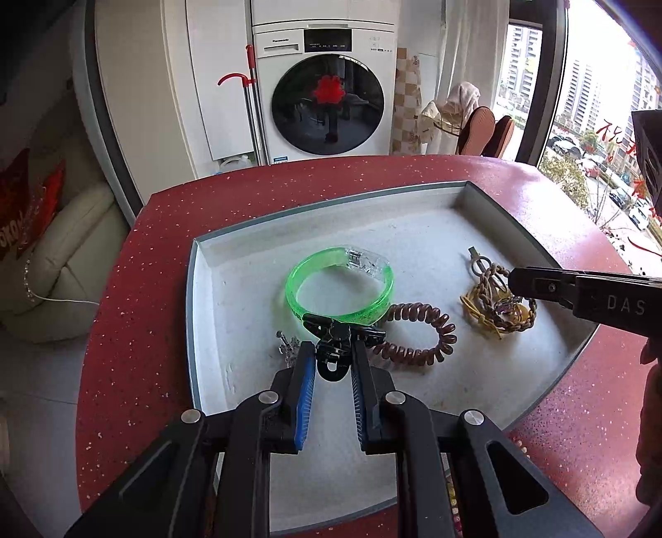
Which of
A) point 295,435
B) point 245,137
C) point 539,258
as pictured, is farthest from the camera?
point 245,137

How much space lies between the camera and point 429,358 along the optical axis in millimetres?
146

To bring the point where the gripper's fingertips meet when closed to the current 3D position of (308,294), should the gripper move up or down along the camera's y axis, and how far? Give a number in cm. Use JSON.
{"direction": "up", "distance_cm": 2.6}

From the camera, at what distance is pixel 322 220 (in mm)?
223

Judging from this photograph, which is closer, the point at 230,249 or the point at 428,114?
the point at 230,249

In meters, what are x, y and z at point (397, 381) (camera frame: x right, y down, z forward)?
(0.039, 0.061, 0.147)

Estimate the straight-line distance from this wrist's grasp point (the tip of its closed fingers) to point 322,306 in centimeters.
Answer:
5.7

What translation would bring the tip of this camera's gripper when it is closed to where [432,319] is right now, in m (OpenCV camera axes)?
(0.059, -0.013, 0.014)

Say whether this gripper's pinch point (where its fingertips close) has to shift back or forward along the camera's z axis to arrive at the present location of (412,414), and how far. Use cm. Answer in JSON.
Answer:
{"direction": "back", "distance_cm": 6.4}

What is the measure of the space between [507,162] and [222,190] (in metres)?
0.53

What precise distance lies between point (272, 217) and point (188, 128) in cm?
81.9

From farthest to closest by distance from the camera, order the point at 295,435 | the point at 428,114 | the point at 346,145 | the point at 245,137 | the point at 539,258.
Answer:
the point at 346,145, the point at 245,137, the point at 428,114, the point at 539,258, the point at 295,435

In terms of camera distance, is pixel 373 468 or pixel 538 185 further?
pixel 538 185

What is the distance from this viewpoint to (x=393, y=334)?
6.61 inches

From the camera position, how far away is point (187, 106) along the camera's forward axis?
64.8 centimetres

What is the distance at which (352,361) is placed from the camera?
10.5cm

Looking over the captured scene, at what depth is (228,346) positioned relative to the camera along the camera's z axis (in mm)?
165

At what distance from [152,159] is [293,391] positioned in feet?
3.18

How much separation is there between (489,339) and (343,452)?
5.08 inches

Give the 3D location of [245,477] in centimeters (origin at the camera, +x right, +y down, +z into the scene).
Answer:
(-2.0, 4.4, 4.4)

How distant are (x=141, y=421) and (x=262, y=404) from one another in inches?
5.76

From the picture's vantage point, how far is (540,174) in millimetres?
382

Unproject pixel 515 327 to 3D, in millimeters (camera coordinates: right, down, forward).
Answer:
(137, 33, 156)

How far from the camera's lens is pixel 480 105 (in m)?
0.79

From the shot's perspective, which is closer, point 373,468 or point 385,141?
point 373,468

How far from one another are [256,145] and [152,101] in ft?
1.46

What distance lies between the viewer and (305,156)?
1.09 meters
